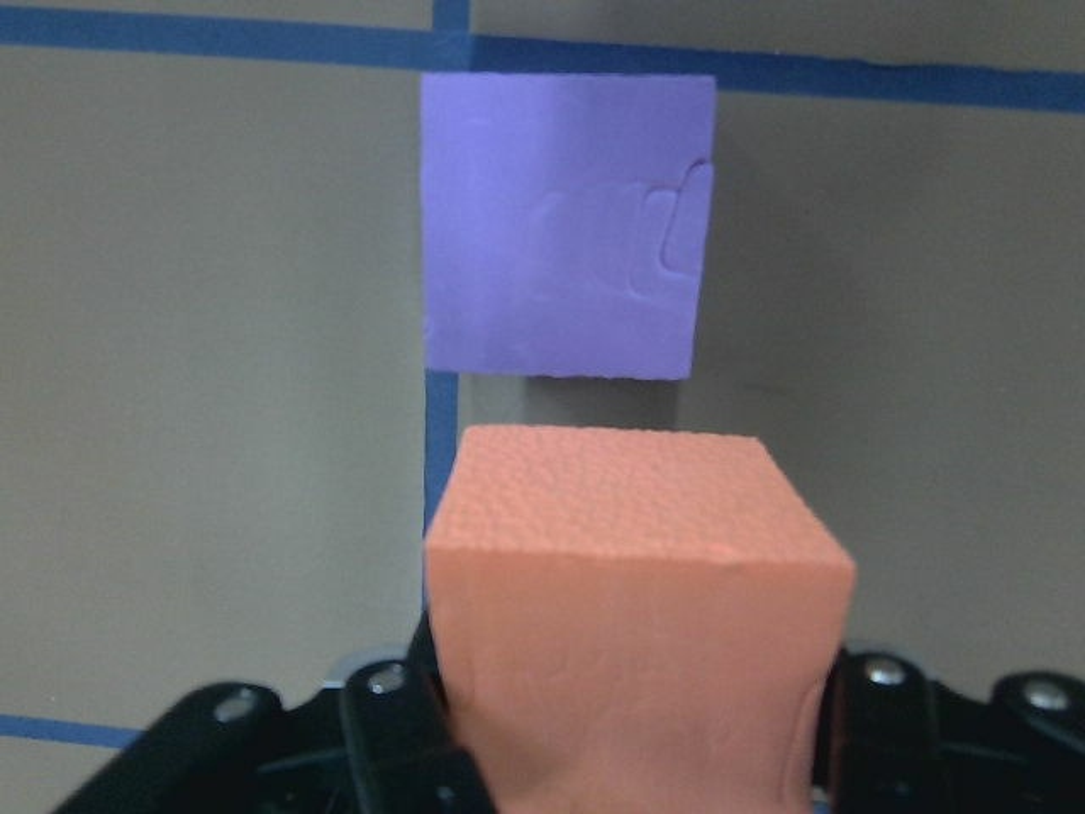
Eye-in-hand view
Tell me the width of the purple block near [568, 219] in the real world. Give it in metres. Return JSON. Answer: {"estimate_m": 0.059}
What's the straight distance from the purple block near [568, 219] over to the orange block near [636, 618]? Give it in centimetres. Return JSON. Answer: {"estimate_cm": 8.8}
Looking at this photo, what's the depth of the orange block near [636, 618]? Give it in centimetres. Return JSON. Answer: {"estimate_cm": 10.6}
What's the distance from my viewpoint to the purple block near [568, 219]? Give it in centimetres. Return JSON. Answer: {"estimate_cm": 16.3}
